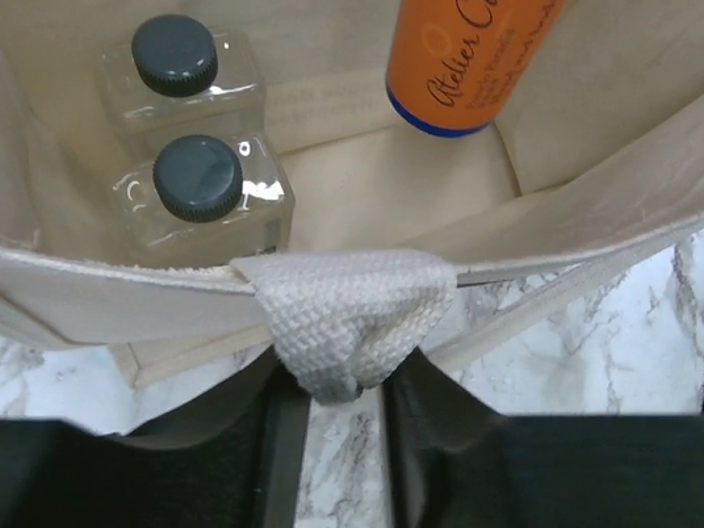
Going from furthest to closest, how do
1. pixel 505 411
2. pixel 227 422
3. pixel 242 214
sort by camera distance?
pixel 505 411, pixel 242 214, pixel 227 422

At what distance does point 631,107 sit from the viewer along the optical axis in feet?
0.951

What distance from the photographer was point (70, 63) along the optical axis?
25.3cm

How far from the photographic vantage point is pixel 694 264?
45.0 cm

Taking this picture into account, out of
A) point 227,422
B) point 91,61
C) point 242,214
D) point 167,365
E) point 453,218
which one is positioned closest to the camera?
point 227,422

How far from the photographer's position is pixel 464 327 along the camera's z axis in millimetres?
399

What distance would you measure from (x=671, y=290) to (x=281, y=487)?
1.468ft

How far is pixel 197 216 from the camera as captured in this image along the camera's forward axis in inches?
8.44

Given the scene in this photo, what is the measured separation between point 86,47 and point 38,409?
23.1 cm

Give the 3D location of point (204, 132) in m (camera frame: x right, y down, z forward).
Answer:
(-0.071, -0.064, 0.251)

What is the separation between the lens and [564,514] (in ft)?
0.099

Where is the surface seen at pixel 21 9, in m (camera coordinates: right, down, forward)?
(-0.135, -0.104, 0.214)

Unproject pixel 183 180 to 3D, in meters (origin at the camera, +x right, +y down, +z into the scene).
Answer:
(-0.068, -0.034, 0.211)

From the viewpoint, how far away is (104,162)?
1.033 feet

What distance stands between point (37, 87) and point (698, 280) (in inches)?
20.14

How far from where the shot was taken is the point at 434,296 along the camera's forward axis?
94 millimetres

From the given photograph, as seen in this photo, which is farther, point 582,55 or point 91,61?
point 582,55

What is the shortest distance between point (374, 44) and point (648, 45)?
0.161 meters

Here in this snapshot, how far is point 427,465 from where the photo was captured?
0.046 m

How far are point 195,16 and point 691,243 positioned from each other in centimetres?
44.8

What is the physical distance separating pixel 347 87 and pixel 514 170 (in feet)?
0.508

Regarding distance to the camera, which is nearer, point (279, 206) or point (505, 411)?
point (279, 206)

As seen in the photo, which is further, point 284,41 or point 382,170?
point 382,170
